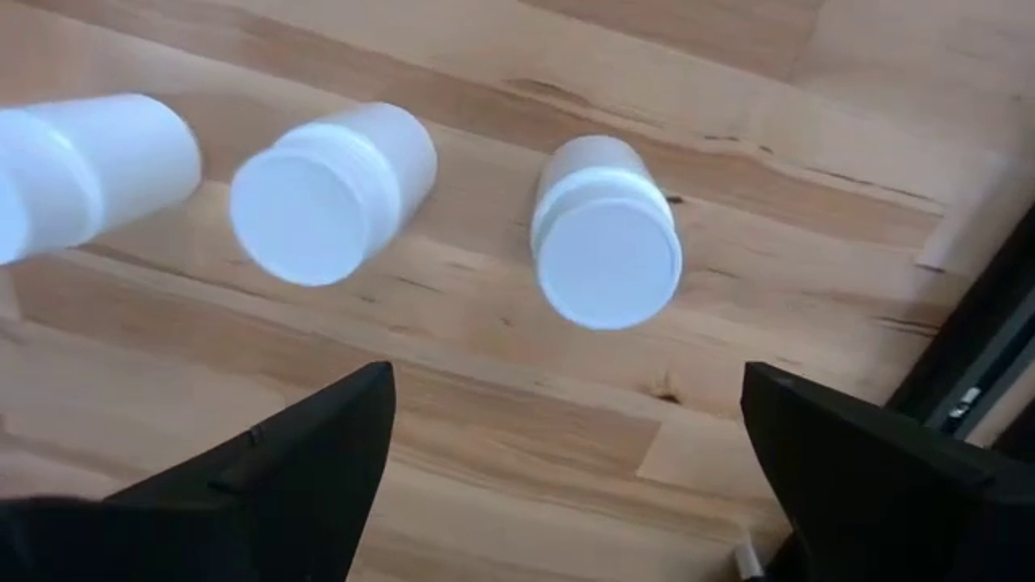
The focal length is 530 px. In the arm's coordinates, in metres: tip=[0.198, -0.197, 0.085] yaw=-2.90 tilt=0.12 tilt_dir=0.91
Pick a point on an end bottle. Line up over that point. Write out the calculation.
End bottle: at (607, 251)
Where the gripper would land: (578, 318)
Error right in the image ≈ 0.007 m
Error up in the image ≈ 0.019 m
Image right, in the arm's axes = (cos(yaw), sin(yaw)) = (cos(-2.90), sin(-2.90)) = (-0.971, -0.239)
Image up, in the arm's axes = (-sin(yaw), cos(yaw)) = (0.239, -0.971)
Move = error right × image right + error up × image up = 0.007 × (-0.971, -0.239) + 0.019 × (0.239, -0.971) = (-0.002, -0.020) m
New position = tip + move = (0.198, -0.197) + (-0.002, -0.020) = (0.196, -0.217) m
Distance to move = √((-0.002)² + (-0.020)²) = 0.02010 m
Lined up to begin with (within 0.02 m)? 0.02010 ≥ 0.02, so no
